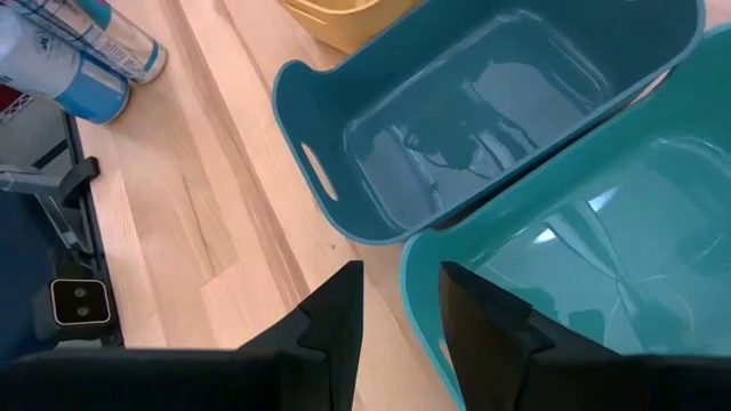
Query: Which side border of the image, left or right, has more space between it and the darker teal bin seen at (x=488, y=79)?
Result: Left
Query: If air were blown at the teal tray seen at (x=600, y=239) from the photo's middle outward, which way would the teal tray seen at (x=600, y=239) be pushed, left or right?
Result: Right
